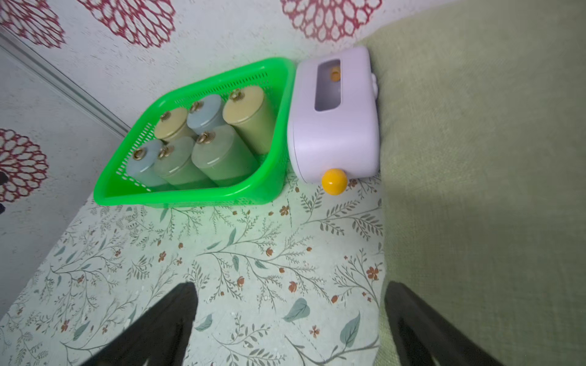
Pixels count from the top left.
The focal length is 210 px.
Please tell me the depth of the point at (468, 194) as seen from the camera. Answer: about 136 mm
distance camera the point at (410, 163) Answer: about 178 mm
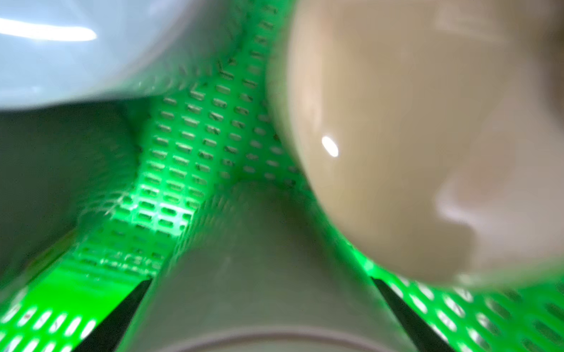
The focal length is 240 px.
Please tell me the depth of the point at (37, 323) as seen from the camera. Answer: about 118 mm
distance camera the point at (152, 129) Answer: about 115 mm
